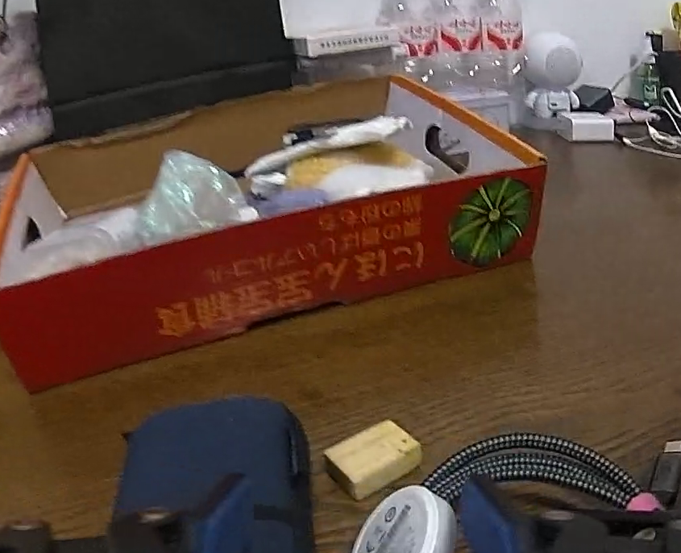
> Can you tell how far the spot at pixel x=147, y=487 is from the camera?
18.9cm.
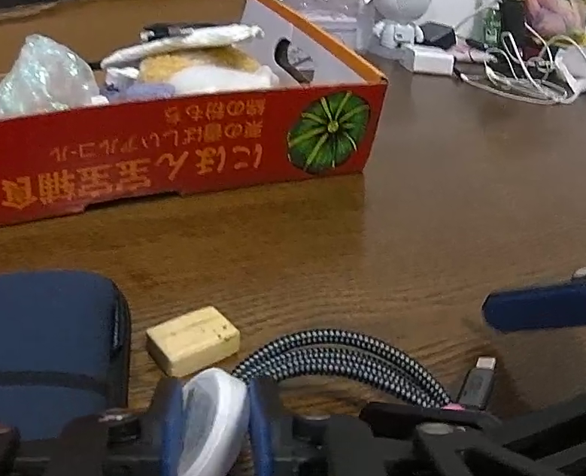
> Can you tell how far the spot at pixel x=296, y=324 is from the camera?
24.1cm.
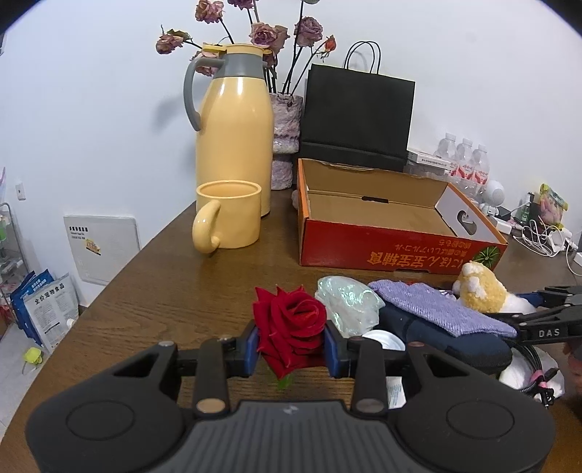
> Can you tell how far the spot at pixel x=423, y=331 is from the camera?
17.6cm.
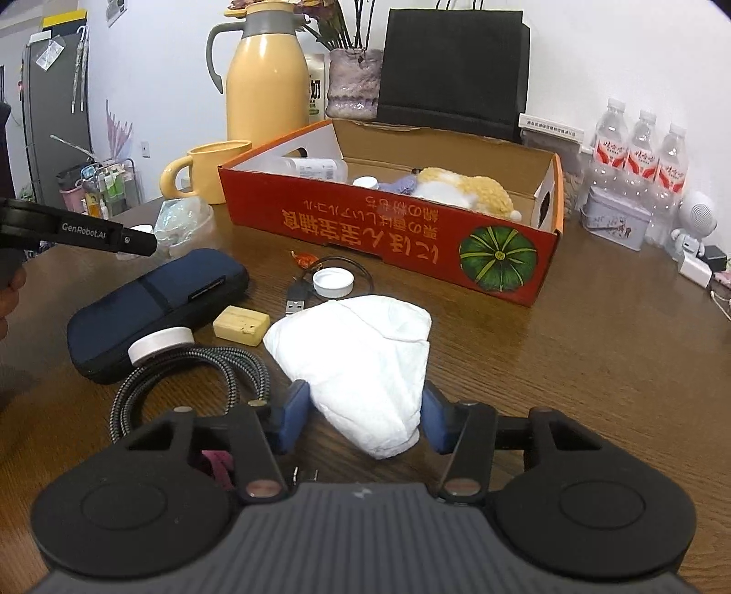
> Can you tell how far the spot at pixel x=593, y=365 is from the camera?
19.7cm.
